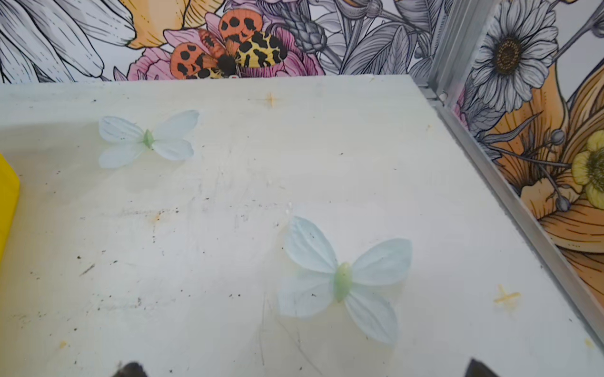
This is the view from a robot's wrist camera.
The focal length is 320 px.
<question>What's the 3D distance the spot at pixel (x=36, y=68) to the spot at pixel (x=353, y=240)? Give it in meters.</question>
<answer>0.437 m</answer>
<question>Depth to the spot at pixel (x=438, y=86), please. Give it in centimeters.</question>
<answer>46.6 cm</answer>
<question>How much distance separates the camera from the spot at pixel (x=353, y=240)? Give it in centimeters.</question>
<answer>26.4 cm</answer>
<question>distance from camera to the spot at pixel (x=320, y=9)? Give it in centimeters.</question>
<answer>40.3 cm</answer>
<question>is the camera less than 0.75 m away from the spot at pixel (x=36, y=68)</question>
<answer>Yes</answer>
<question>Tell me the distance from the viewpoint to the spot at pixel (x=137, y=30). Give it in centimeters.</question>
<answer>39.0 cm</answer>
